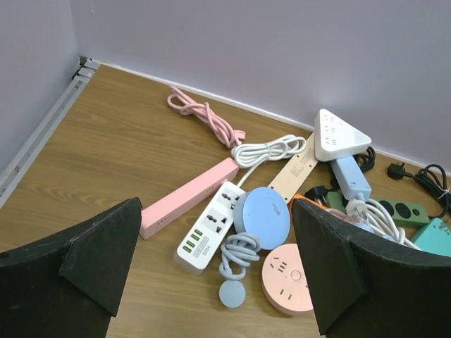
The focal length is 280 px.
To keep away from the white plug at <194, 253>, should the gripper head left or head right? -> right
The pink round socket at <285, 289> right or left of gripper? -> right
